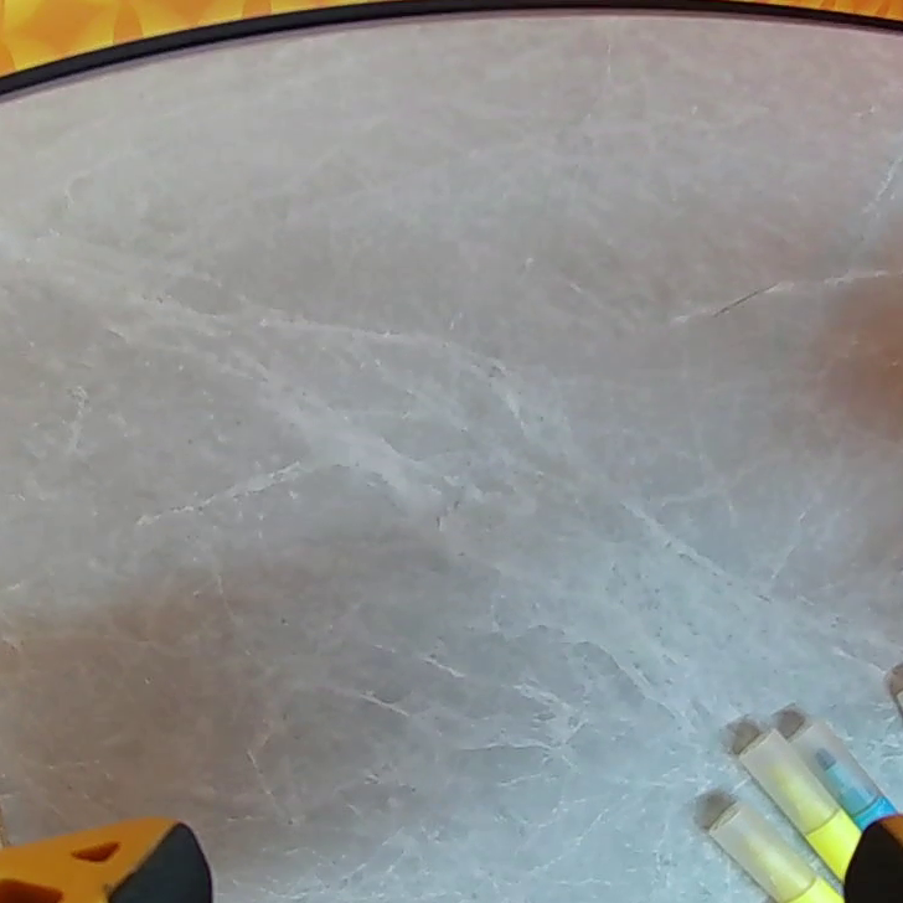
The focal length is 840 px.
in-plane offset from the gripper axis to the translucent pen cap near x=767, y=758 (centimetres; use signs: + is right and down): [+9.0, +11.1]
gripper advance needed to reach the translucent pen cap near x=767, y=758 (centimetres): 10.3
